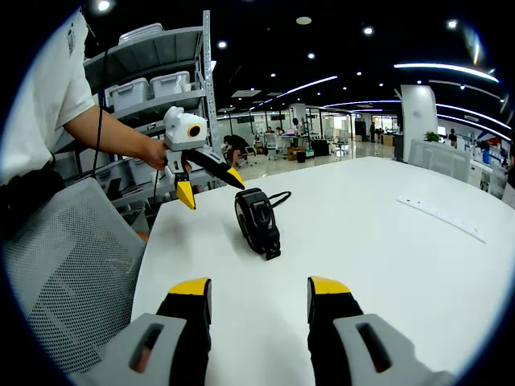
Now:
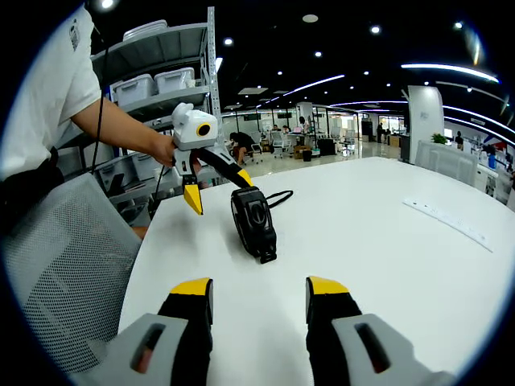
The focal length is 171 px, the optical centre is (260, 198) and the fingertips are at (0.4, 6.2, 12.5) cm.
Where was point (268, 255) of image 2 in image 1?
[273, 251]
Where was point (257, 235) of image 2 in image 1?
[261, 233]
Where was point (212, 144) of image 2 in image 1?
[202, 145]
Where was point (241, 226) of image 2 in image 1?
[246, 225]
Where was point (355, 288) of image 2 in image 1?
[354, 287]
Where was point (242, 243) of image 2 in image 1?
[247, 241]
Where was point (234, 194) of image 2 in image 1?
[238, 195]
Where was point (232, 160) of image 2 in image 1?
[222, 160]
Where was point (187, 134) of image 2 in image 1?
[179, 135]
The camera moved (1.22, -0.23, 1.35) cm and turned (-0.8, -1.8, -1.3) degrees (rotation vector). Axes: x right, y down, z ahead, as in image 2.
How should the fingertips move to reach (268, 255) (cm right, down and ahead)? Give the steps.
In image 1: (273, 251)
Lens distortion: small
With the camera's turn undone = (273, 251) rotated by (0.8, 1.8, 1.3) degrees = (277, 249)
Disparity in x = 277 - 268 = 9 px, too small to triangulate
Estimated depth ~ 21.7 cm
Right of the camera ~ 1.1 cm
Down from the camera ~ 7.4 cm
Offset = (right, down, depth) - fingertips = (1.1, 7.4, 21.7) - (0.4, 6.2, 12.5) = (0.7, 1.2, 9.2) cm
Is that point where the fingertips would close? no
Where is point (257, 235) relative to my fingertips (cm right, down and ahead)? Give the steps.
In image 1: (261, 233)
Lens distortion: small
With the camera's turn undone = (261, 233) rotated by (0.8, 1.8, 1.3) degrees = (266, 231)
Disparity in x = 266 - 257 = 9 px, too small to triangulate
Estimated depth ~ 21.7 cm
Right of the camera = (x - centre x) * depth / focal length = (257 - 260) * 21.7 / 171 = -0.4 cm
Down from the camera = (y - centre y) * depth / focal length = (235 - 198) * 21.7 / 171 = 4.7 cm
Offset = (right, down, depth) - fingertips = (-0.4, 4.7, 21.7) - (0.4, 6.2, 12.5) = (-0.8, -1.5, 9.2) cm
Is that point where the fingertips would close? no
